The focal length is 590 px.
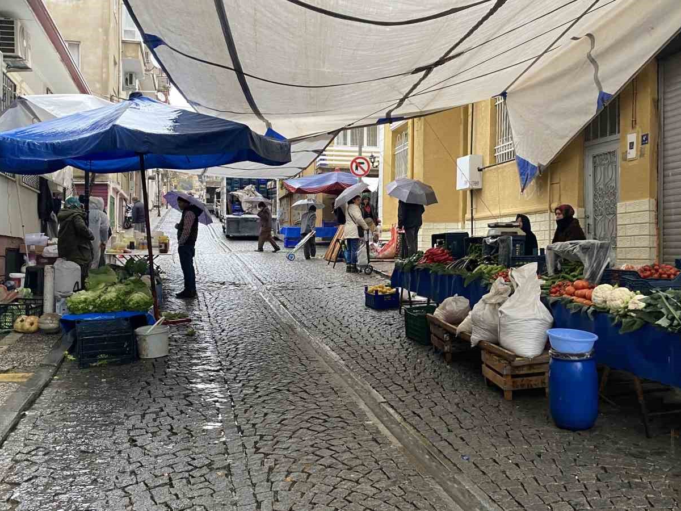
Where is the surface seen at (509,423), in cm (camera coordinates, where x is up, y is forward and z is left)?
(-138, 480, -139)

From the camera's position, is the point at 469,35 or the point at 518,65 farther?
the point at 518,65

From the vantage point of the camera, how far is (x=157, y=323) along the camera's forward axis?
696 cm

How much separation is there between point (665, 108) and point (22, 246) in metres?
13.5

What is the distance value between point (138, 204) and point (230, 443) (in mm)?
20537

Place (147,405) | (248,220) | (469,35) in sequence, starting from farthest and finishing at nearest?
(248,220) → (469,35) → (147,405)

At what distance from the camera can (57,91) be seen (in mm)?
19572

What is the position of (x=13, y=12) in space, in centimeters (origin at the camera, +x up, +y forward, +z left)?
(525, 1280, 706)

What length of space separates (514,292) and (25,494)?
4.20m

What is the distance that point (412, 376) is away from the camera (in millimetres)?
6235

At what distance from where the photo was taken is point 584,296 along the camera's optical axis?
5.46 m

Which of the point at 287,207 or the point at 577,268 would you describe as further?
the point at 287,207

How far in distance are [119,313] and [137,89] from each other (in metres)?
44.7

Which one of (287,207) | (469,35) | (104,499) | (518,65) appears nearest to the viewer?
(104,499)

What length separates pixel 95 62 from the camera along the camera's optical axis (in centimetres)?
2894

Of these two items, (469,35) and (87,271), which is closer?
(469,35)

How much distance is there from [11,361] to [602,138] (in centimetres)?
1012

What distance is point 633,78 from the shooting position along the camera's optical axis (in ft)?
31.5

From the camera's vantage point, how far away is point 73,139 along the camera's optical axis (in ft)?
22.1

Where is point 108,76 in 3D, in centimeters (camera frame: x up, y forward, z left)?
(885, 2921, 1145)

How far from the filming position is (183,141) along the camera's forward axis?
6.66 m

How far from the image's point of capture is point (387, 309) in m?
10.5

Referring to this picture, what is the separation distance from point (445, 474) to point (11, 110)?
29.6 ft
